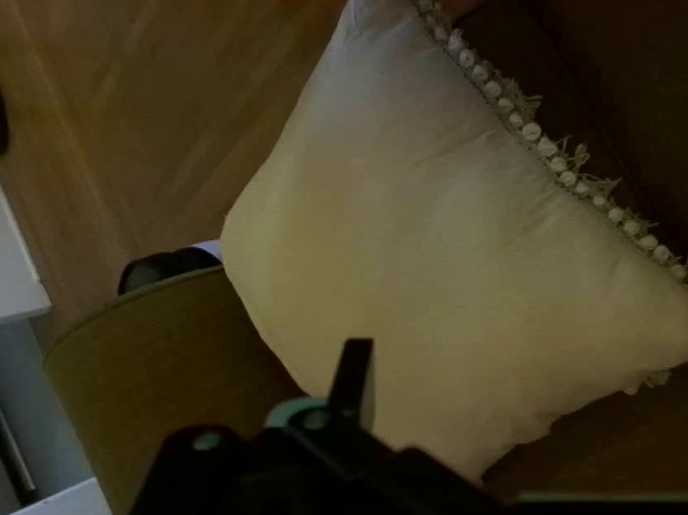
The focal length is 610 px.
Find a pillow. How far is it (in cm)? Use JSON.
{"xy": [450, 240], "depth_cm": 52.2}
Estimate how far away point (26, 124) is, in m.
2.413
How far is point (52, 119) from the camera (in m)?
2.251
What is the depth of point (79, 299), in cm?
249.1
